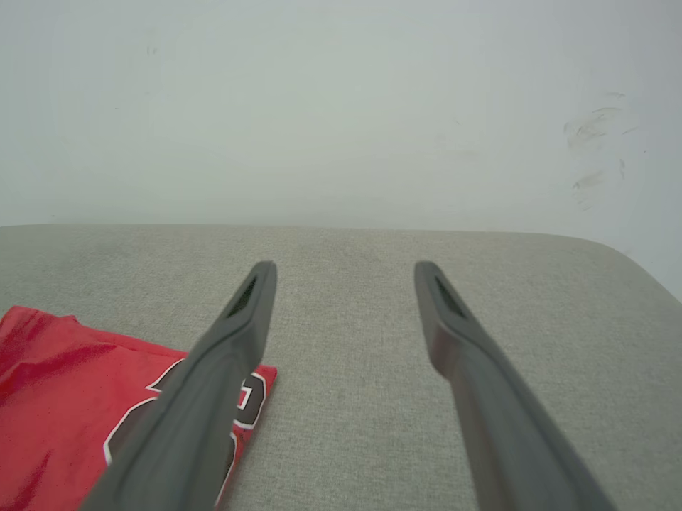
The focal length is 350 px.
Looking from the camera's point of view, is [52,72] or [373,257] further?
[52,72]

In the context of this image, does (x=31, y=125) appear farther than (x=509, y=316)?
Yes

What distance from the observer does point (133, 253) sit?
455 millimetres

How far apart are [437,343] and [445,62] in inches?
22.67

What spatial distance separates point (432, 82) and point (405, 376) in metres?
0.480

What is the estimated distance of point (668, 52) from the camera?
0.488 m

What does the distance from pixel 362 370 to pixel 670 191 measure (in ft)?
2.214

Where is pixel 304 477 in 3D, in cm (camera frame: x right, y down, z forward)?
(-2.3, 13.9, 21.4)

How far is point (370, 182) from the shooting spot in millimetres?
650

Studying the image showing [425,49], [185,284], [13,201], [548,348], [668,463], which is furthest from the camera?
[13,201]

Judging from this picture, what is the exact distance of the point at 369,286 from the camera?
37.0 cm

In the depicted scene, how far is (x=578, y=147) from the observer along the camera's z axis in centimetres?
57.3

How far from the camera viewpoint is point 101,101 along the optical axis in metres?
0.637

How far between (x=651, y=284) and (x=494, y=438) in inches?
18.41

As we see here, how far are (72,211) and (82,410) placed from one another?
727mm

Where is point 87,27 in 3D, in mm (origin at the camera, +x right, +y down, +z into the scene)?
(-441, -397, 574)

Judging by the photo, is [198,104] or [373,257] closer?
[373,257]

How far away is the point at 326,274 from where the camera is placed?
0.392m

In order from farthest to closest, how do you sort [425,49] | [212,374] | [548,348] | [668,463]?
1. [425,49]
2. [548,348]
3. [668,463]
4. [212,374]

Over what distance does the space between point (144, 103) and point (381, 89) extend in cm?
43.4

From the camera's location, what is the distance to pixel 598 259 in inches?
17.00

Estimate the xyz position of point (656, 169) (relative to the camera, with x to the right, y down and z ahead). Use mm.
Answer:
(541, -147, 572)

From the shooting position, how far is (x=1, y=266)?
1.465 ft
